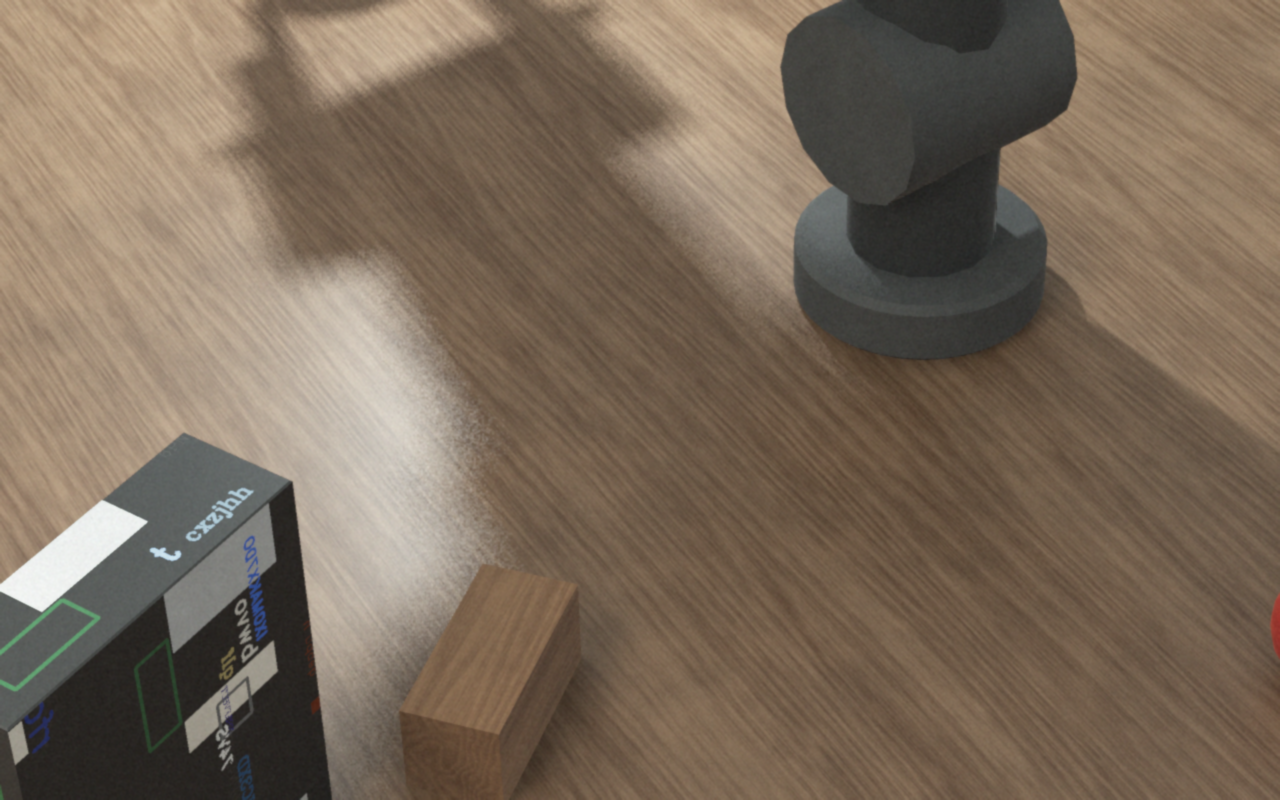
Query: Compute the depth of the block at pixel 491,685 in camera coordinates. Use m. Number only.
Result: 1.30
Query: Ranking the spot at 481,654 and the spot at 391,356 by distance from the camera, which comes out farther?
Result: spot at 391,356
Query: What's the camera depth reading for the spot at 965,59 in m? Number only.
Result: 1.46
